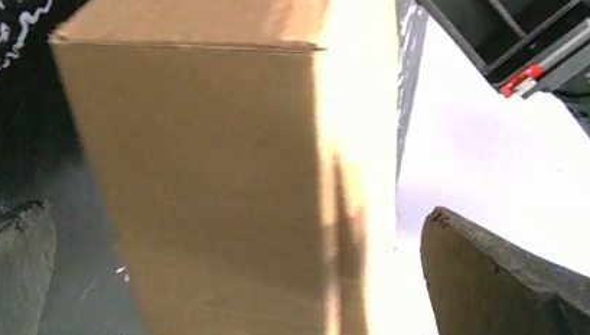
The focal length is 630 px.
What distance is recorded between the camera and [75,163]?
18.5 centimetres

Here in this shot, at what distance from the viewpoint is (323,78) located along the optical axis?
110mm

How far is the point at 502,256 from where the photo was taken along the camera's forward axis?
0.111 m

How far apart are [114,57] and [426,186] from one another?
73.0 cm

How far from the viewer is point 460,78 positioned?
0.780 metres

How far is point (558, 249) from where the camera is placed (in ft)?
2.535

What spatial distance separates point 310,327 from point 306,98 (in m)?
0.064

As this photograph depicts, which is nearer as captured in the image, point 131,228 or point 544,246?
point 131,228

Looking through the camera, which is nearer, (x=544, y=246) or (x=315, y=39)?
(x=315, y=39)

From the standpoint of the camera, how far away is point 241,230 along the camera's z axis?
5.33 inches

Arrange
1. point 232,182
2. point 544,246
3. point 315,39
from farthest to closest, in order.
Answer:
1. point 544,246
2. point 232,182
3. point 315,39

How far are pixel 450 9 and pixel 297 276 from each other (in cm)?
19.0

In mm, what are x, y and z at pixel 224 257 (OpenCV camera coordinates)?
(-16, 20, 142)

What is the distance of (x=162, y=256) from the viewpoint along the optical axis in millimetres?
145

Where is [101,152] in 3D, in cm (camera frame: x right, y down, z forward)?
(-4.1, -0.3, 12.8)

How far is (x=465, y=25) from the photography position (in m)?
0.294

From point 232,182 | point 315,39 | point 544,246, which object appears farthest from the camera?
point 544,246

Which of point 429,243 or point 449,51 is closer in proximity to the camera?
point 429,243

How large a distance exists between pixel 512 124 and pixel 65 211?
67.1 centimetres

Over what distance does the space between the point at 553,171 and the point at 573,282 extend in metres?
0.710

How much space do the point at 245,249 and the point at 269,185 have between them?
0.020 metres

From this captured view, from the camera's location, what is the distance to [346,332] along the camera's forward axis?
0.523ft

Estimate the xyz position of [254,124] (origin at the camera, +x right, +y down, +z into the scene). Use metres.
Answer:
(-0.008, -0.008, 0.117)
